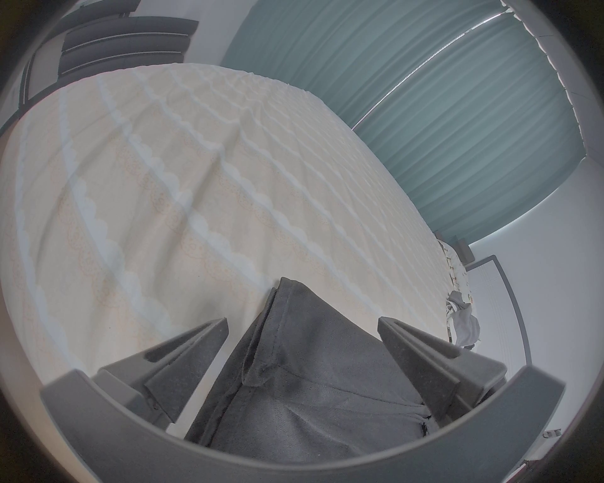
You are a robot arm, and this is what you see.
From where the camera stands, is the spot at (289, 239) or the spot at (388, 184) closer? Answer in a sentence.

Comparing the spot at (289, 239) with the spot at (388, 184), the nearer to the camera is the spot at (289, 239).

From where the camera stands, is the spot at (446, 212) or the spot at (346, 303) closer? Answer in a sentence.

Comparing the spot at (446, 212) with the spot at (346, 303), the nearer to the camera is the spot at (346, 303).

From where the camera stands, is the spot at (343, 154) or the spot at (333, 173) closer? Answer in a sentence.

Comparing the spot at (343, 154) with the spot at (333, 173), the nearer to the camera is the spot at (333, 173).

Along the viewing direction, how far away is the spot at (422, 326), in millimetres? Roughly is fine. Answer in a sentence.

From the viewpoint of this photo, the spot at (422, 326) is 305 mm away.

how far the spot at (333, 173) from the spot at (289, 239)
(in millimetres) Roughly is fine. Answer in a sentence.

Going straight from the spot at (333, 173) to the spot at (289, 239) covers 230 mm.

